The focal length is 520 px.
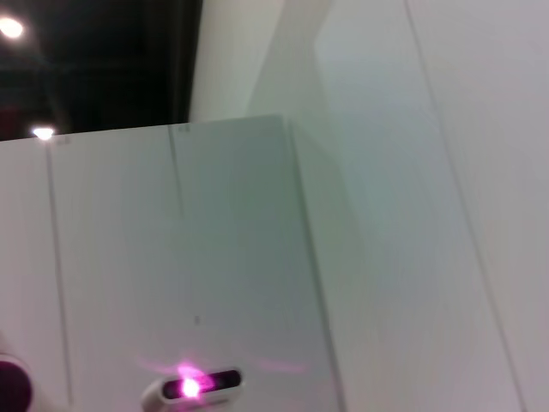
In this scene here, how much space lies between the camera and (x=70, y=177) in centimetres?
163.2

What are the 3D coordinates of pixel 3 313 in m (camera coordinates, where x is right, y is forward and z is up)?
(-0.797, 1.507, -0.304)

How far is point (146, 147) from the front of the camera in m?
1.69

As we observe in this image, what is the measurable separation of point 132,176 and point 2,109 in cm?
379.0

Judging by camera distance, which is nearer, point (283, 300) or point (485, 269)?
point (485, 269)

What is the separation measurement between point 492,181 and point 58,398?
131.6cm

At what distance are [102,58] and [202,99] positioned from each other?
1.40m

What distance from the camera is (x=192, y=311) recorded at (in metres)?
1.57

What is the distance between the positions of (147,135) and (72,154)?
236mm

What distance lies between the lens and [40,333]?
4.955 ft

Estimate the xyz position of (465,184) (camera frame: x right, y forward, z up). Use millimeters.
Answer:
(279, 788, 36)

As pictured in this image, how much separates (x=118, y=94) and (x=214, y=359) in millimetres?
3765

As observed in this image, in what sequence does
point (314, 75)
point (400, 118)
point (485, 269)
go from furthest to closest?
point (314, 75)
point (400, 118)
point (485, 269)

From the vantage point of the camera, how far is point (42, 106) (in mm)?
4771

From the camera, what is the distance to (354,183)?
1.15 m

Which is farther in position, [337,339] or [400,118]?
[337,339]

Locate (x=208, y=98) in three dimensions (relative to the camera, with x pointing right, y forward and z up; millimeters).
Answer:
(-444, 3200, 676)

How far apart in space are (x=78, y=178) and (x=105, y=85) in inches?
128.81

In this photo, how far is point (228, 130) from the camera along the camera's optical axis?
5.675ft

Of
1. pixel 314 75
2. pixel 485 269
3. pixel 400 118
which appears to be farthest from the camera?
pixel 314 75

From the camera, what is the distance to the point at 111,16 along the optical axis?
3.95 meters

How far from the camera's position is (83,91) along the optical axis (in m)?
4.65

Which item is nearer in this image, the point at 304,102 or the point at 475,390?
the point at 475,390
